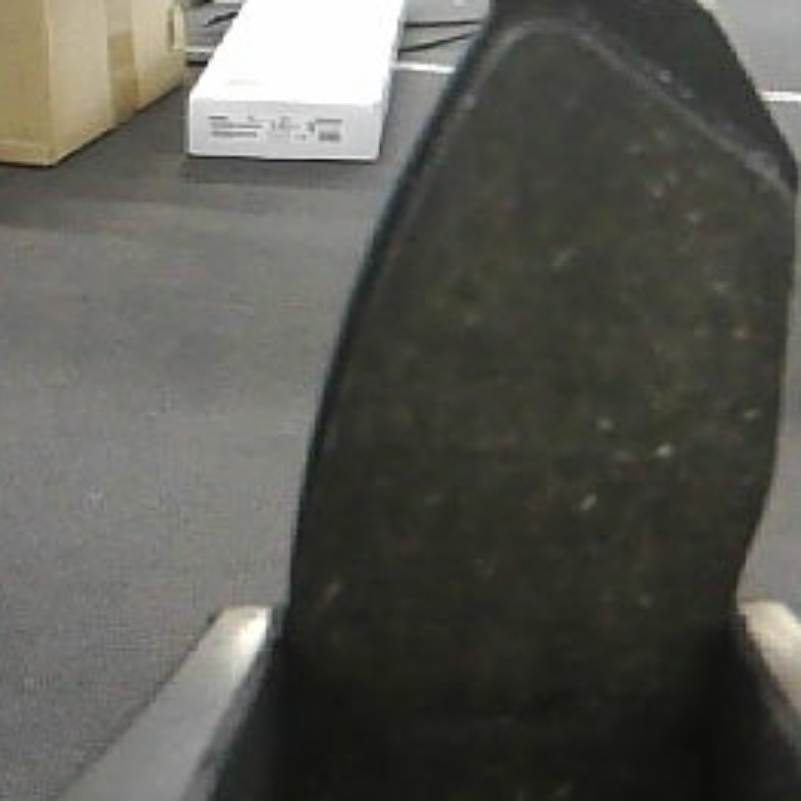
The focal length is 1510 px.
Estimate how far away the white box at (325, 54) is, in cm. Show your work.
Physical size: about 14.0 cm
Endpoints: (217, 51), (391, 57)
Size in the image = sqrt((391 - 217)^2 + (57 - 51)^2) = 174 px
Distance from the camera = focal length * physical size / size in the image = 1510 * 14.0 / 174 = 121.5 cm
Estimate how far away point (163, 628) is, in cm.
58.6
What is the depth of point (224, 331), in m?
0.838
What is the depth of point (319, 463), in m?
0.113
